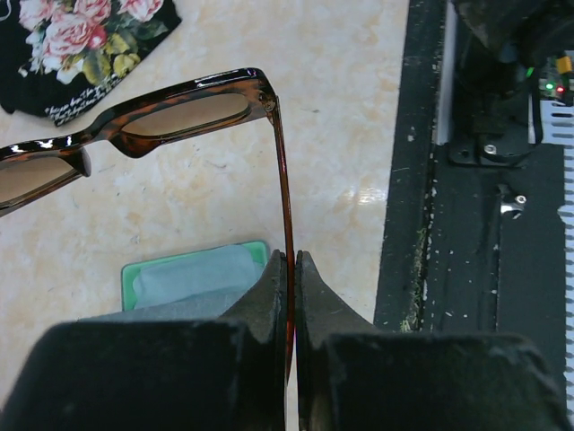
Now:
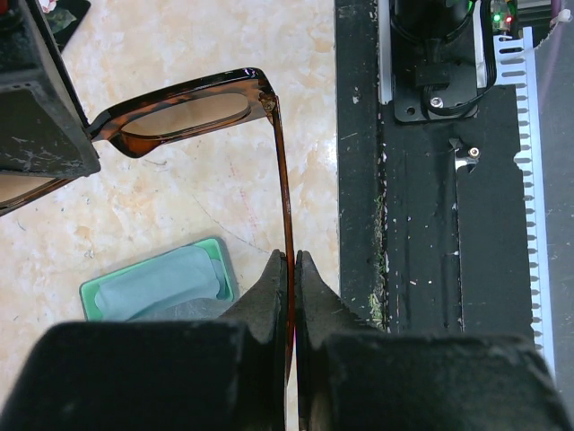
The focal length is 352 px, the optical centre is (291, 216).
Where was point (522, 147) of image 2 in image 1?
[566, 202]
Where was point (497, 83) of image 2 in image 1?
[545, 141]
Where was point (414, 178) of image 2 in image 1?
[460, 215]
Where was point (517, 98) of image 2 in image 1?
[565, 157]
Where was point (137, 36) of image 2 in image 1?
[219, 52]
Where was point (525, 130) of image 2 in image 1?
[569, 187]
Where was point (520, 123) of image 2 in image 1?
[566, 180]
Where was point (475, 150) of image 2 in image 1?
[522, 198]
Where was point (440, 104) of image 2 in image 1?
[494, 152]
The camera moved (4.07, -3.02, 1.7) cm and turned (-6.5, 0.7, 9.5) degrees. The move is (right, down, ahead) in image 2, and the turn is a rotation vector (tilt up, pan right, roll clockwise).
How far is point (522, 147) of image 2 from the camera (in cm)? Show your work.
In image 1: (566, 202)
Lens distortion: small
With the camera's turn undone = (566, 202) rotated by (6.5, -0.7, -9.5) degrees = (555, 117)
Disparity in x = 555 - 522 = 33 px
Pixels from centre = 555 - 291 = 264 px
Depth = (focal length · move right - pixels from centre · move ahead) / disparity = (352 · 4.07 - 264 · 1.7) / 33 = (1432.64 - 448.8) / 33 = 983.84 / 33 = 29.8 cm
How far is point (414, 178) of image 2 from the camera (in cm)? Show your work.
In image 1: (460, 215)
Lens distortion: small
With the camera's turn undone = (460, 215) rotated by (6.5, -0.7, -9.5) degrees = (451, 147)
Disparity in x = 451 - 414 = 37 px
Pixels from centre = 451 - 291 = 160 px
Depth = (focal length · move right - pixels from centre · move ahead) / disparity = (352 · 4.07 - 160 · 1.7) / 37 = (1432.64 - 272) / 37 = 1160.64 / 37 = 31.4 cm
